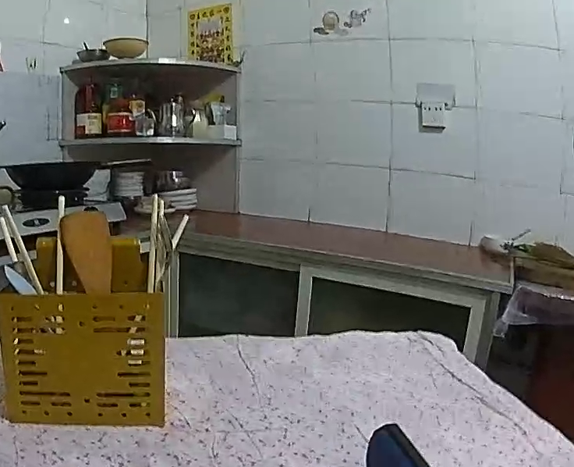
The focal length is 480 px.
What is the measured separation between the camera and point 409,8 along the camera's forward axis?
5.444 feet

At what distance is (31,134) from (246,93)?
2.968ft

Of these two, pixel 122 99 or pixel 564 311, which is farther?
pixel 122 99

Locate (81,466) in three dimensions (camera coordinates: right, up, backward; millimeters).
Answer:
(-158, -186, -326)

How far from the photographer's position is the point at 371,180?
1821mm

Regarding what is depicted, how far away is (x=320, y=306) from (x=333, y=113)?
0.845 m

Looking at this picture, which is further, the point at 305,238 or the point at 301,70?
the point at 301,70

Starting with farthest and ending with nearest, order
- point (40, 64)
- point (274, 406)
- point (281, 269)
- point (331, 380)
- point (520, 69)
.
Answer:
point (40, 64)
point (520, 69)
point (281, 269)
point (331, 380)
point (274, 406)

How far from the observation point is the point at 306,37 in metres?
1.861

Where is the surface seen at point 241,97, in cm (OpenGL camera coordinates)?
(-17.6, 58.8, -202.9)

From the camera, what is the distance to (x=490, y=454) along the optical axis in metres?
0.393

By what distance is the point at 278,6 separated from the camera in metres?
1.891

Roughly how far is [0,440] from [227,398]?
23.1 cm

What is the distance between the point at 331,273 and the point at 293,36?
108.1cm

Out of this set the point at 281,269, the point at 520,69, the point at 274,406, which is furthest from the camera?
the point at 520,69

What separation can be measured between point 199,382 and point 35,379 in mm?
185

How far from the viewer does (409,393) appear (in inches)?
20.37

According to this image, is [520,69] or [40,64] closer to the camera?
[520,69]

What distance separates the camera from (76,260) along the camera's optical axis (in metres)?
0.428

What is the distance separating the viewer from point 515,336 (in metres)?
1.258

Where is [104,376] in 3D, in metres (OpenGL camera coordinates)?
(-0.159, -0.126, -0.391)

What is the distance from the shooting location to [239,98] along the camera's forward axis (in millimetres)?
2034

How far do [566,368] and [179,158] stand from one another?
1.769m
